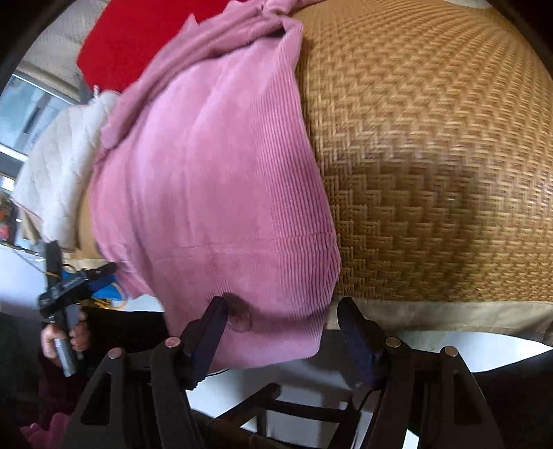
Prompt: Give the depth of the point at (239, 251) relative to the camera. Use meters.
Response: I'd estimate 0.109 meters.

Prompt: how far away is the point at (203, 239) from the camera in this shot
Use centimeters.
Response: Around 12.3 centimeters.

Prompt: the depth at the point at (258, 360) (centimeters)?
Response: Estimated at 12.6 centimeters.

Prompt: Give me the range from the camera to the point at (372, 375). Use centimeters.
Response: Approximately 6.1 centimeters.

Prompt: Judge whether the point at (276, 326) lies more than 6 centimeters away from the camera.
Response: yes

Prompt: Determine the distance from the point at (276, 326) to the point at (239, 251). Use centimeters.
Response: I get 4.5 centimeters.

